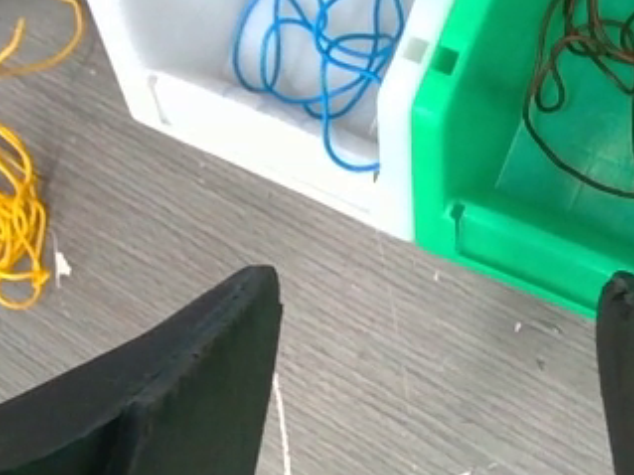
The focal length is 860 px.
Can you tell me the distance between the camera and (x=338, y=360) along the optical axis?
1.076ft

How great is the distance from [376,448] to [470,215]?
0.350 feet

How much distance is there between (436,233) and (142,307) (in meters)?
0.147

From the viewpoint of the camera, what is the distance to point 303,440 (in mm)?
334

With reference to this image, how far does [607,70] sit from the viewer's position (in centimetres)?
27.6

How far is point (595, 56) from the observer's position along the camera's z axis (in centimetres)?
27.6

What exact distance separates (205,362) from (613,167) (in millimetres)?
209

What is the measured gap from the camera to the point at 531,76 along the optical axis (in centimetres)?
27.8

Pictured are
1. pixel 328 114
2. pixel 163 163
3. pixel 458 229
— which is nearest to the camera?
pixel 458 229

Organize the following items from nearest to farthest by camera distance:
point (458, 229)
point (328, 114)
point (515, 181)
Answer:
point (458, 229) → point (515, 181) → point (328, 114)

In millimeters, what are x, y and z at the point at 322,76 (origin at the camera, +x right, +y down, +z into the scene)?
(3, -61, 323)

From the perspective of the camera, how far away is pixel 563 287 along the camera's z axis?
10.05 inches

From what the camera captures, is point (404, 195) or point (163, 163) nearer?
point (404, 195)

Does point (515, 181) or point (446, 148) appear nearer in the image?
point (446, 148)

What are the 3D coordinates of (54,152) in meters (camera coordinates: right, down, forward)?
(-0.110, -0.037, 0.387)

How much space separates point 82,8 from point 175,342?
30.4cm

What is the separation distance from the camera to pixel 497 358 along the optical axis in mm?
302

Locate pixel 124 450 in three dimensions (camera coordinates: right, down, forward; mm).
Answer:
(-17, 19, 83)

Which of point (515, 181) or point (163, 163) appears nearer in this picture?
point (515, 181)

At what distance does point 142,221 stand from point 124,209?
0.010 m

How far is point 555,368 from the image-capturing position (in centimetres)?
29.3

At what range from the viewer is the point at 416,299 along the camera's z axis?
0.315 metres

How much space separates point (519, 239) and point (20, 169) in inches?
9.22
